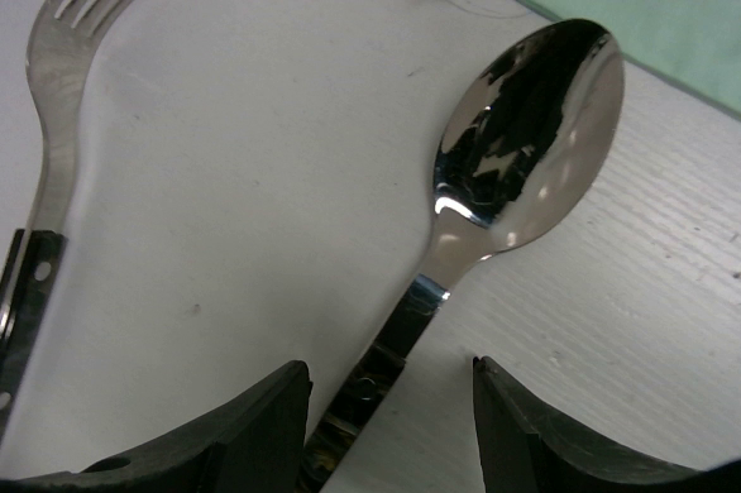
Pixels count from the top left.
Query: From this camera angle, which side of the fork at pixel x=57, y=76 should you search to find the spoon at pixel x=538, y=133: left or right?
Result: Right.
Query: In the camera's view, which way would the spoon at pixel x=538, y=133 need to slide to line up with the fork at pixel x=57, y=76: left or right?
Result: Left.
